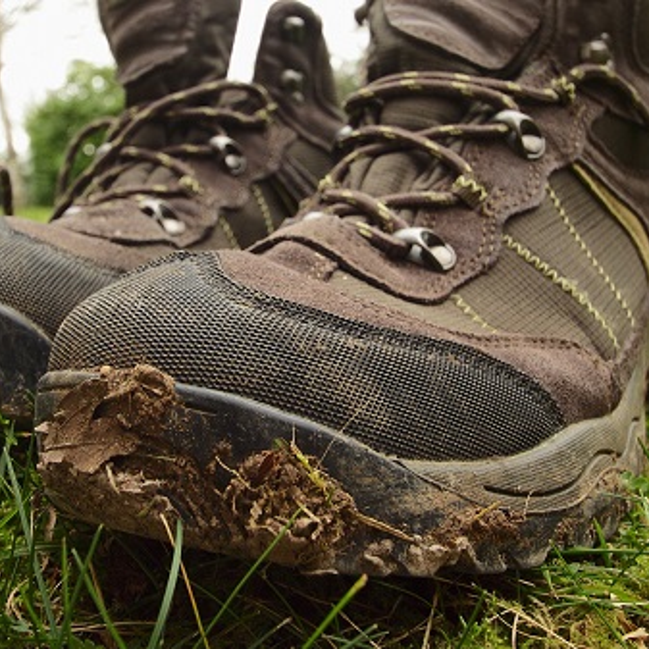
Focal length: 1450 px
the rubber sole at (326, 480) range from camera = 32.8 cm
